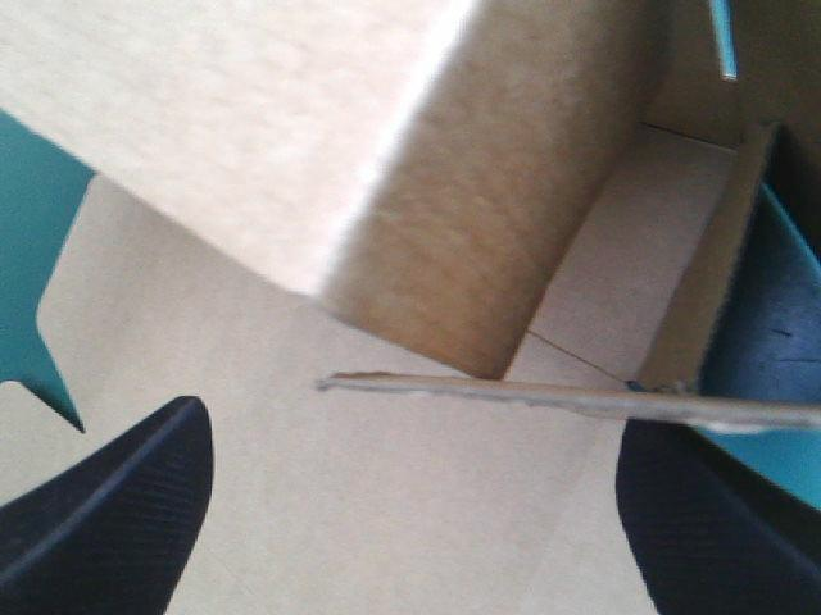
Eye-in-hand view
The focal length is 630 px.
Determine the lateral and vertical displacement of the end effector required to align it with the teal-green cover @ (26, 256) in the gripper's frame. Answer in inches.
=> 10.6 in to the left, 2.8 in down
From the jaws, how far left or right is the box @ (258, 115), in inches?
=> 0.9 in to the left
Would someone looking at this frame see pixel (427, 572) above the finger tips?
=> no
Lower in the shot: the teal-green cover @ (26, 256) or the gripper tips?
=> the gripper tips
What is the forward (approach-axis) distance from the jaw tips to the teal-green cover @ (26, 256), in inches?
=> 12.6 in
